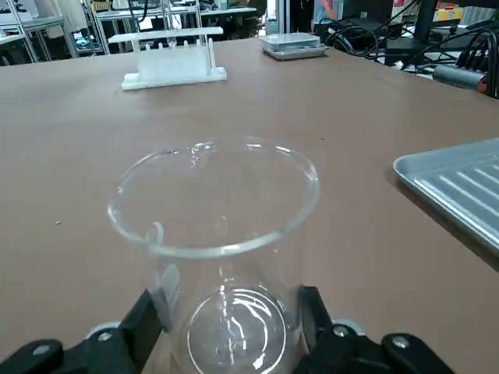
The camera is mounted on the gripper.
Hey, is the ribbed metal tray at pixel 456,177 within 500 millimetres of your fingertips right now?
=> yes
